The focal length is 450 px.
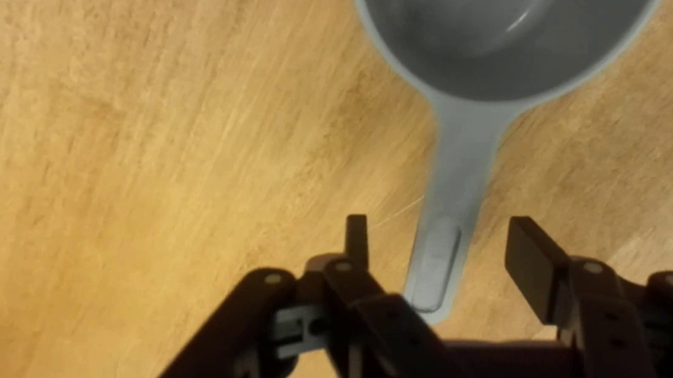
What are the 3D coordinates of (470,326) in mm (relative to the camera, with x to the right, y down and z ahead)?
(71, 73, 235)

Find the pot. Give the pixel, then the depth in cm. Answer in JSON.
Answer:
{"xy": [512, 76], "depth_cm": 15.6}

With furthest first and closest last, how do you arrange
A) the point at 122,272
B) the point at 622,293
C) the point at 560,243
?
the point at 122,272 > the point at 560,243 > the point at 622,293

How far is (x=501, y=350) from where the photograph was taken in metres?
0.09

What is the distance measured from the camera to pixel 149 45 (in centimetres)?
18.8

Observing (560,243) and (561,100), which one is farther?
(560,243)

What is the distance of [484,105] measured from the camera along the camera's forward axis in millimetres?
147

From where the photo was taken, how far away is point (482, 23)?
0.17 meters

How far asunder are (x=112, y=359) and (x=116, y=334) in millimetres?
19

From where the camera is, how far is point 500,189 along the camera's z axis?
0.20m

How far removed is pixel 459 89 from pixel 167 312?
190 millimetres

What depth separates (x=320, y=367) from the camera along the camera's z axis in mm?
253

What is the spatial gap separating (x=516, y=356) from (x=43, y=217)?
22.5 cm

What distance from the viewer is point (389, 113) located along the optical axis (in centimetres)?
19.2

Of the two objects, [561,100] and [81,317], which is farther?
[81,317]

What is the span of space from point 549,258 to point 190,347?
0.10 metres

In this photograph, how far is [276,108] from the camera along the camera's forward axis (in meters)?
0.20

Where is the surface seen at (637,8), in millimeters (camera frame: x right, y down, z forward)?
(93, -56, 136)
